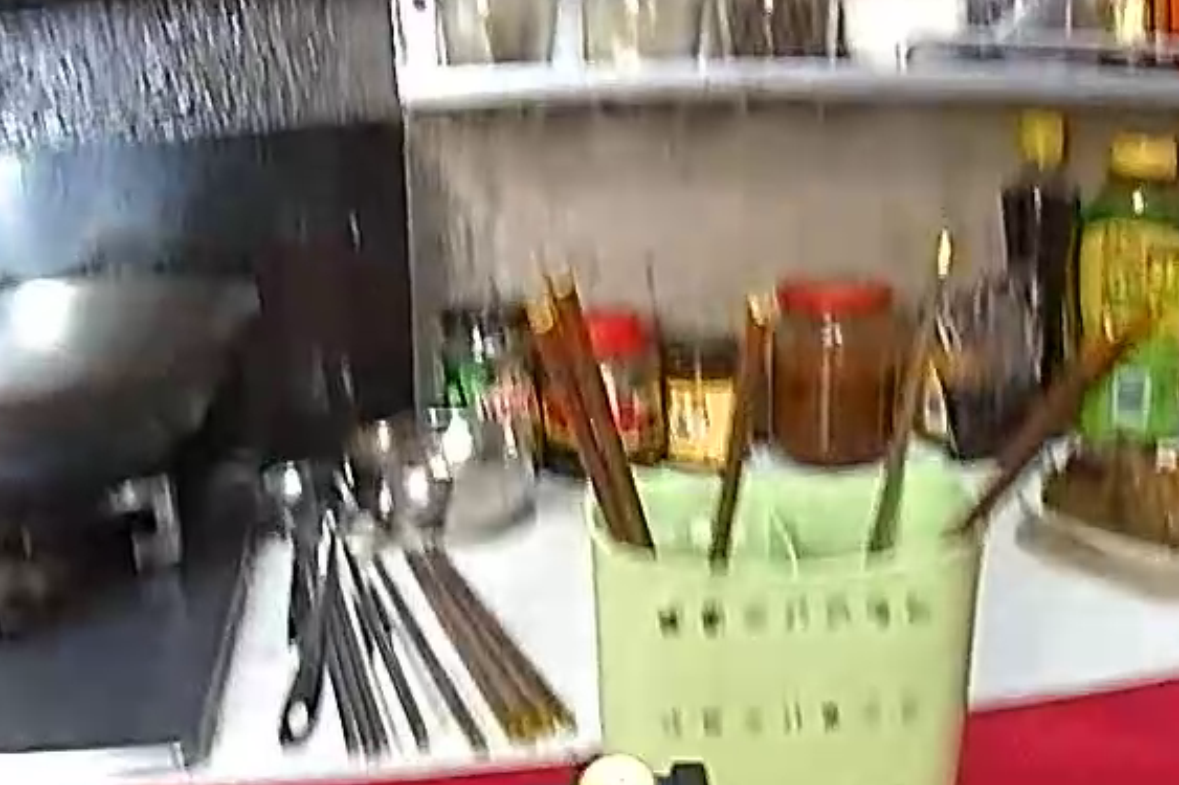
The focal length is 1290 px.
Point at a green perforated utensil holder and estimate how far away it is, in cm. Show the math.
Position in the image: (807, 668)
Edges: (600, 678), (968, 658)
Apparent size = √((968 - 600)² + (678 - 658)²) = 369 px
Real size ≈ 13.1 cm
Distance = focal length · real size / apparent size = 1290 · 13.1 / 369 = 45.8 cm
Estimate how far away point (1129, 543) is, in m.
0.697
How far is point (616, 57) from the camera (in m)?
0.789
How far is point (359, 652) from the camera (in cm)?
65.7
